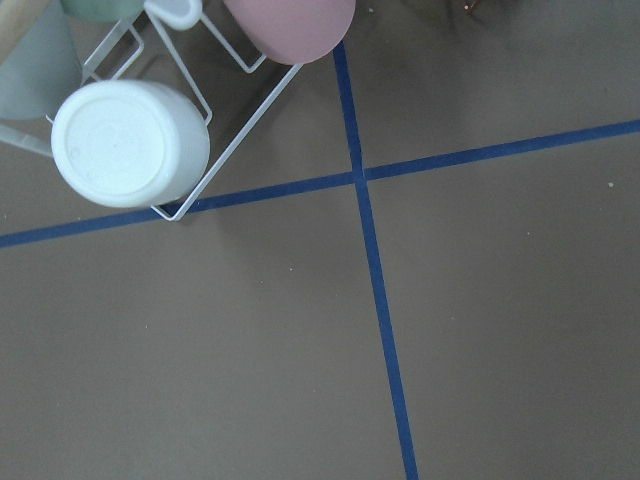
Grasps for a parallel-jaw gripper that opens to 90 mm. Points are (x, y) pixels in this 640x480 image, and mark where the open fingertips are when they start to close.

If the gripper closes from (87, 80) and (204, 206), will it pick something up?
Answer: Yes

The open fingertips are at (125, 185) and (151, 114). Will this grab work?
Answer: No

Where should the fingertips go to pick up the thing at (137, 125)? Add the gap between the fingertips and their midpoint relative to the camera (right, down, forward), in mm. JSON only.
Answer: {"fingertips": [[108, 225], [168, 74]], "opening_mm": 84, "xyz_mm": [-94, -48, 239]}

